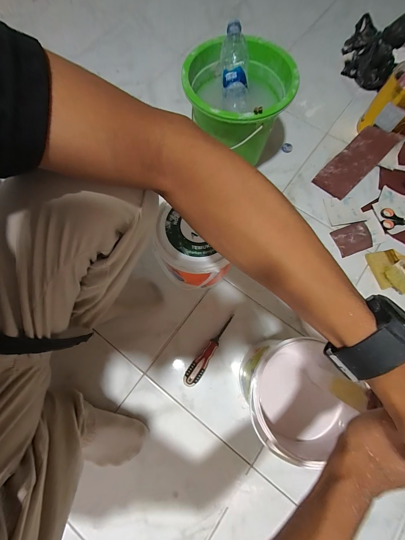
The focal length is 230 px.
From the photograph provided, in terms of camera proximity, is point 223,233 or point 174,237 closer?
point 223,233

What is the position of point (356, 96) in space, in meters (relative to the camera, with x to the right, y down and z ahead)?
(0.547, -0.617, 0.819)

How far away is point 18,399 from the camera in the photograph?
31.5cm

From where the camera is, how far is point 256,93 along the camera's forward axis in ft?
2.012

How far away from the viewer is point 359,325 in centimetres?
16.0

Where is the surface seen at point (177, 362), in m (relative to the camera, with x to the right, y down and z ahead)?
(-0.060, 0.222, 0.552)

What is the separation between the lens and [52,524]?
0.261m

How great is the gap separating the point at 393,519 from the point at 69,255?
30.32 inches

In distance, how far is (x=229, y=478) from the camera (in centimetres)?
48.4

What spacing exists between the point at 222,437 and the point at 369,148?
859mm

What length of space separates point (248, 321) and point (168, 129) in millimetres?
477

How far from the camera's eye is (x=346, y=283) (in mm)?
166

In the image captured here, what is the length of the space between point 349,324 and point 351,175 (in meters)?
0.665

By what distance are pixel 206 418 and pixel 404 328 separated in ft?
1.598

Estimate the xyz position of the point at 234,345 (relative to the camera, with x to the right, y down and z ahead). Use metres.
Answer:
(0.077, 0.182, 0.558)

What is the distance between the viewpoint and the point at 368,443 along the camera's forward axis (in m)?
0.198

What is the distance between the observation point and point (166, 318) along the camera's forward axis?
0.578m

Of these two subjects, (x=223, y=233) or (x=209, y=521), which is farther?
(x=209, y=521)

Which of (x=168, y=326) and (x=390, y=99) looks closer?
(x=168, y=326)

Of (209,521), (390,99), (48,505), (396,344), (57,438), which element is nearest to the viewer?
(396,344)

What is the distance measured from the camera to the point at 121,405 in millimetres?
523

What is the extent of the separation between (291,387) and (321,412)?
0.064 m

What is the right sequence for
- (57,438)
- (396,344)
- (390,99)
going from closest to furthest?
1. (396,344)
2. (57,438)
3. (390,99)
